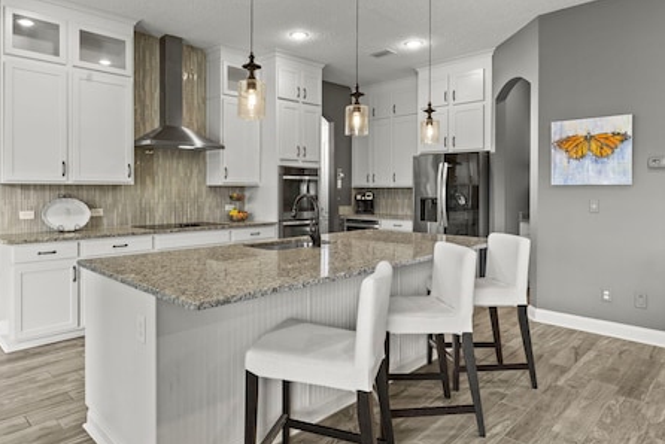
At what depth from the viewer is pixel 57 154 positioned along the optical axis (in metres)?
3.56

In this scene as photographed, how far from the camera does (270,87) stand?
5141mm

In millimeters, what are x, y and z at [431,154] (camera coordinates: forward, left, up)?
(5653, -1171, 831)

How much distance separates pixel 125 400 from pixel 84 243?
6.65ft

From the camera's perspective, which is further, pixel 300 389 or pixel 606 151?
pixel 606 151

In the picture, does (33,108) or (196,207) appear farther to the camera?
(196,207)

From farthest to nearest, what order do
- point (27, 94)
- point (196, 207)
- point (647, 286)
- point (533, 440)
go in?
point (196, 207), point (647, 286), point (27, 94), point (533, 440)

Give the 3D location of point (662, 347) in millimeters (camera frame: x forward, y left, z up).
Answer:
(3957, -2535, -964)

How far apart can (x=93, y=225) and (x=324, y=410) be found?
9.53 ft

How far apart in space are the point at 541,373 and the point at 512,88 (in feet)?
10.8

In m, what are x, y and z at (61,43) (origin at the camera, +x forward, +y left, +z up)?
(3.53, 2.28, 1.51)

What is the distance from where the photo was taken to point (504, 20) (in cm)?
438

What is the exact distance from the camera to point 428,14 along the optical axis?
413 cm

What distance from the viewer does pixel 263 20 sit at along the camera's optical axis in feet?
13.4

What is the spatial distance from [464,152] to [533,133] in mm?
954

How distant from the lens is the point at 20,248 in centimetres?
317

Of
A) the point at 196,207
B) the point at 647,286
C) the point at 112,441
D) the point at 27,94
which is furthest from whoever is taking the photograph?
the point at 196,207

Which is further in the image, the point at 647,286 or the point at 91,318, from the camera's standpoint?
the point at 647,286

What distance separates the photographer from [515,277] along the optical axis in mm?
3061

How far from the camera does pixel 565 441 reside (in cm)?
247

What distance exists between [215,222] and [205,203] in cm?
25

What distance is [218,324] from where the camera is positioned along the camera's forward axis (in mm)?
1945

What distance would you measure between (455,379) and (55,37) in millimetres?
3978
